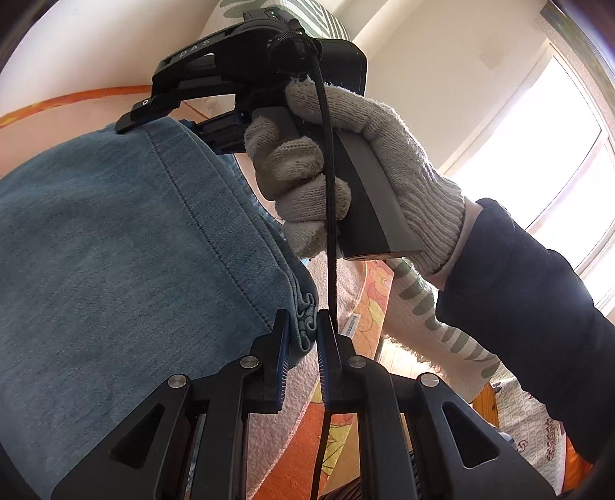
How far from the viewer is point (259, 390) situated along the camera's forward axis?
0.216 ft

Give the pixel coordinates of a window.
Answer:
[557,135]

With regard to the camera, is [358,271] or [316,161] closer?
[316,161]

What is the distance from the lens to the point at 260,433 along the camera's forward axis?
12.1 centimetres

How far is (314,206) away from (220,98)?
1.308 ft

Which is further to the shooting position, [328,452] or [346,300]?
[346,300]

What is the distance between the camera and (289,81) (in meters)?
0.101

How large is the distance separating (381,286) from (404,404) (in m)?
0.274

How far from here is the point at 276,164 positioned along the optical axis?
111 mm

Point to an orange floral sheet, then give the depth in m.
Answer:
(338, 423), 0.159 m

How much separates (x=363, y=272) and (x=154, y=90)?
0.997 ft

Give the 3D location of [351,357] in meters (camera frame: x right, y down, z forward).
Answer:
(0.017, 0.037, 0.080)

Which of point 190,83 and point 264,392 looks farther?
point 190,83

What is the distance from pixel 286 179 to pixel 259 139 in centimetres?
2.9

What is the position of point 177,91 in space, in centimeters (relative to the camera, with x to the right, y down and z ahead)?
(-8.2, -10.7, 10.9)

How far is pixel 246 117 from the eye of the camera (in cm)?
12.7

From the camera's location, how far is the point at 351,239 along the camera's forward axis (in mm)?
108

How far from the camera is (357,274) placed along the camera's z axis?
0.299 m

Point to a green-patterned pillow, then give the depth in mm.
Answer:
(423,310), 398 mm

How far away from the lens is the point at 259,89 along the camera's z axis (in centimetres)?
10.7
